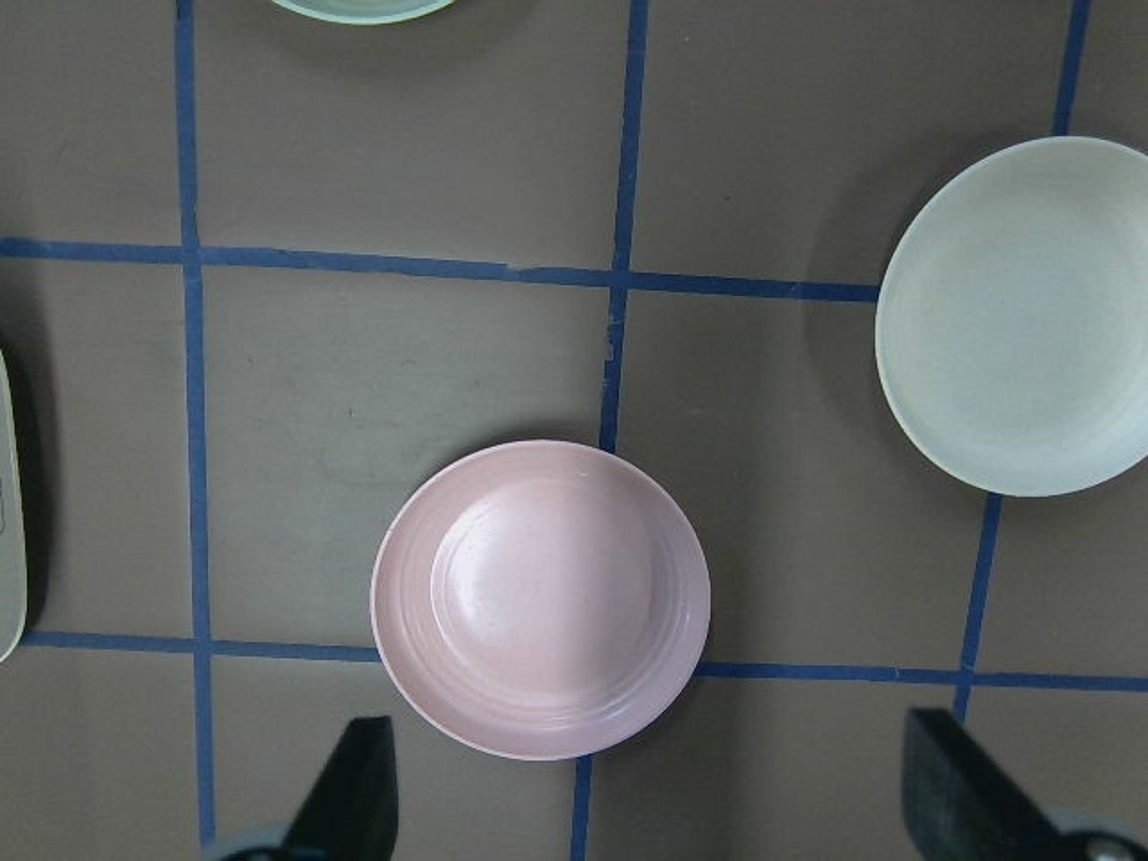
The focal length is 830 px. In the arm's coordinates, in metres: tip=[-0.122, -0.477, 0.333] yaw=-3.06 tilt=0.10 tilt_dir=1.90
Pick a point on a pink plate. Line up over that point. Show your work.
Pink plate: pixel (540, 587)
Going straight down, the gripper lands at: (585, 415)
Error right in the picture ≈ -0.029 m
Error up in the picture ≈ -0.108 m
Picture right, in the arm's axes = (cos(yaw), sin(yaw)) = (cos(-3.06), sin(-3.06)) = (-0.997, -0.082)
Picture up, in the arm's axes = (-sin(yaw), cos(yaw)) = (0.082, -0.997)
Move = error right × picture right + error up × picture up = -0.029 × (-0.997, -0.082) + (-0.108) × (0.082, -0.997) = (0.020, 0.110) m
New position = tip + move = (-0.122, -0.477) + (0.020, 0.110) = (-0.102, -0.367) m
Distance to move = √(0.020² + 0.110²) = 0.112 m
Lined up before moving (within 0.02 m)? 0.112 ≥ 0.02, so no
